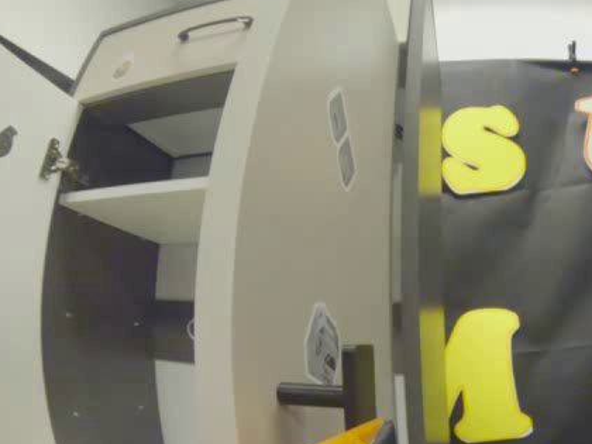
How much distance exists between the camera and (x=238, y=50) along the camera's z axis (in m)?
0.513

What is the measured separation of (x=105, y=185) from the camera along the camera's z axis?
673 millimetres

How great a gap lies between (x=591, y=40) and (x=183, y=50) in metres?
1.054

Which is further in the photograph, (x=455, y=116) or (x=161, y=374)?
(x=455, y=116)

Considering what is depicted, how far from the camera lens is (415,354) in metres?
0.332

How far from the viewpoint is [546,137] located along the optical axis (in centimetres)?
85.4

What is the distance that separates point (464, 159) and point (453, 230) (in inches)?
6.80

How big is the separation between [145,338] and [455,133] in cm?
76.5

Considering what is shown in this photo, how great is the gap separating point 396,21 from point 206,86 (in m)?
0.256

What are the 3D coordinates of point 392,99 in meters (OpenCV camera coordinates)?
(0.080, -0.125, 0.386)

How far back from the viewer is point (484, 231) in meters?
0.822

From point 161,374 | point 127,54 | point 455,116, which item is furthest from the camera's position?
point 455,116

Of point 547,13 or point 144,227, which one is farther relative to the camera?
point 547,13

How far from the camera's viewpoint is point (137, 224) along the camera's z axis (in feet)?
2.234

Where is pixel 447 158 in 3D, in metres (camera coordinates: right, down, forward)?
(0.304, -0.151, 0.879)

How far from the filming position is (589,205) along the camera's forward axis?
0.745m

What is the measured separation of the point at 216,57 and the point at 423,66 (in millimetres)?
256

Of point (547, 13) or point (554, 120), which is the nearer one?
point (554, 120)

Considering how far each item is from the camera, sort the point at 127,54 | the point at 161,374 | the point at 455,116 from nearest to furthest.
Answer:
the point at 127,54 → the point at 161,374 → the point at 455,116

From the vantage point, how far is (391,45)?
0.380 m

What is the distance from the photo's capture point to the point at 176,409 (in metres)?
0.720

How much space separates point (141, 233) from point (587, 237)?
32.21 inches

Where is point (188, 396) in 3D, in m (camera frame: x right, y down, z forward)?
(-0.212, 0.323, 0.722)
